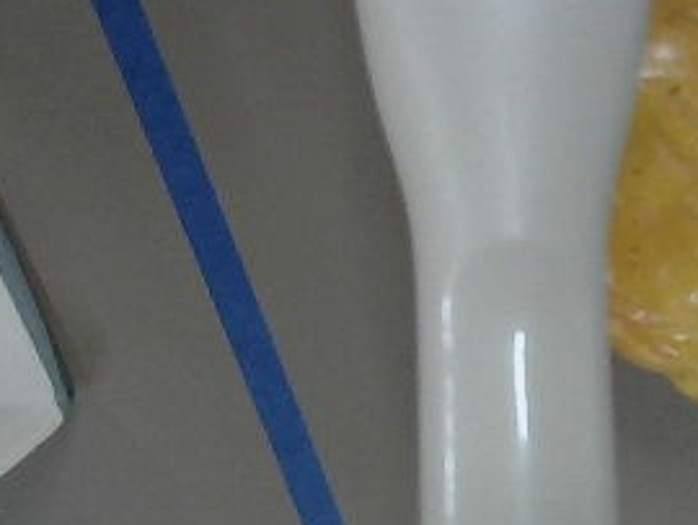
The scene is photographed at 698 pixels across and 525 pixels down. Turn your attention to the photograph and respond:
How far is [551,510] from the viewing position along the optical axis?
0.401 ft

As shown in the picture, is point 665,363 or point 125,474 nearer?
point 665,363

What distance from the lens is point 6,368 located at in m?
0.28

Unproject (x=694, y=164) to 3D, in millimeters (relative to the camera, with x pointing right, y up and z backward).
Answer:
(64, 18, -217)

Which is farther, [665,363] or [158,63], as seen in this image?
[158,63]

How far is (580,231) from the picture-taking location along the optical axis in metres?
0.13

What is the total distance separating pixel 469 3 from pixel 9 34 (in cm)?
16.2

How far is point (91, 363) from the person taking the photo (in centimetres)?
28.5

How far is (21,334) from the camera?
280 millimetres

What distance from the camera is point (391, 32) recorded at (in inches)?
5.18

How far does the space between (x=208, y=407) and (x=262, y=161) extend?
0.06 metres

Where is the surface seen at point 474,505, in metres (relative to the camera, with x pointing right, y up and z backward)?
(0.013, -0.025, -0.124)

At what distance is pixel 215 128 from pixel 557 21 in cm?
14.6

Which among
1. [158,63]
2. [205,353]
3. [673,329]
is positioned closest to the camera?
[673,329]

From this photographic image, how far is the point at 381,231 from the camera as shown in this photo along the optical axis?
264mm

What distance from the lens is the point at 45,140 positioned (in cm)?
26.9

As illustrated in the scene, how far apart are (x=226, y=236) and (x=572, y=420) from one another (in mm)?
156

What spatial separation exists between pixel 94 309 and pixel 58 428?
3.3 cm

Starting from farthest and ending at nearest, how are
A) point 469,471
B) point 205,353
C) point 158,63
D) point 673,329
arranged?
point 205,353 → point 158,63 → point 673,329 → point 469,471

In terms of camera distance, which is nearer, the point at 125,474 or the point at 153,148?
the point at 153,148

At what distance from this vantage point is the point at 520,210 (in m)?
0.12

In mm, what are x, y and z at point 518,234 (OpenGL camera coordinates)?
(18, 3, -125)

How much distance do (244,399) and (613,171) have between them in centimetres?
16.6
